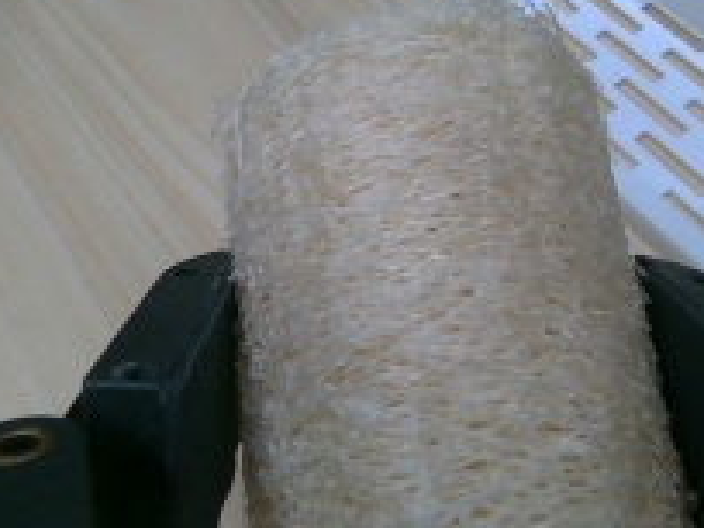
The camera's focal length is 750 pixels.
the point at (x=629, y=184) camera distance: 0.177 meters
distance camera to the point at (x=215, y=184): 0.186 meters
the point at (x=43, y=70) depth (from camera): 0.207 meters
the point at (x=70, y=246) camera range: 0.179 meters
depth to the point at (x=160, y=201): 0.184 meters
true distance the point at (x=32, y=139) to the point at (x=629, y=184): 0.151 meters
